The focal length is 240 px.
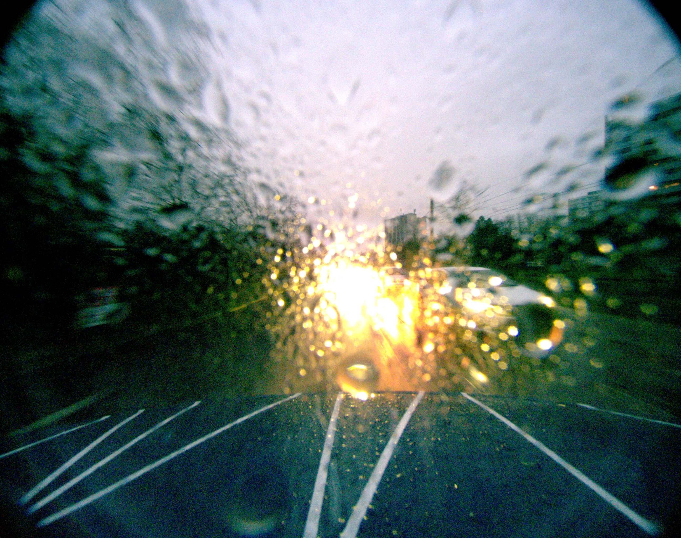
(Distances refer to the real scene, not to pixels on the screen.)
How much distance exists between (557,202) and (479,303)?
2588 cm

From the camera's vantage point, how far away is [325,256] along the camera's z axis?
2824 inches

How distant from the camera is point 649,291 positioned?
13.2 metres

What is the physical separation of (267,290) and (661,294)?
2254cm

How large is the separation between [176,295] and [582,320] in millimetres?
15882

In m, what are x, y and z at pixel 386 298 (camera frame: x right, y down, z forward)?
(2.92, 1.76, 15.49)

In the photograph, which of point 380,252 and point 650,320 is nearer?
point 650,320

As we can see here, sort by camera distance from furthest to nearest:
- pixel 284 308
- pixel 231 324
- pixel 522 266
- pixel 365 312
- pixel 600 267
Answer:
pixel 522 266 → pixel 600 267 → pixel 284 308 → pixel 365 312 → pixel 231 324

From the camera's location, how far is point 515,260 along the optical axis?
2019 inches

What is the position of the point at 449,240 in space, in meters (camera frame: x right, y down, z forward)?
(21.34, -6.11, 47.34)

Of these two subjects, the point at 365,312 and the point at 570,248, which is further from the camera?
the point at 570,248

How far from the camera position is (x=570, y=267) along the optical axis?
3716cm

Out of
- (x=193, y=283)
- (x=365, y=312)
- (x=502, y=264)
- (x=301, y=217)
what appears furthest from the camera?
(x=502, y=264)

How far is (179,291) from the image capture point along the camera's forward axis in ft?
40.2

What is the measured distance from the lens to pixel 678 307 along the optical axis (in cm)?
826

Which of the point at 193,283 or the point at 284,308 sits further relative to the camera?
the point at 193,283

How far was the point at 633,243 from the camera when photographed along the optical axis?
3621 cm

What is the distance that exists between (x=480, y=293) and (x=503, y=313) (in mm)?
910

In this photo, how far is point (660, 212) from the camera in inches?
1494

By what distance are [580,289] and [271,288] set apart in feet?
69.7

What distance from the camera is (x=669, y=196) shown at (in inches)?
2253

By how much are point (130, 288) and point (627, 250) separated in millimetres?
58232

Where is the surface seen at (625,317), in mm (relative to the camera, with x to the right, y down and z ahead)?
(7727, 1240, 6506)
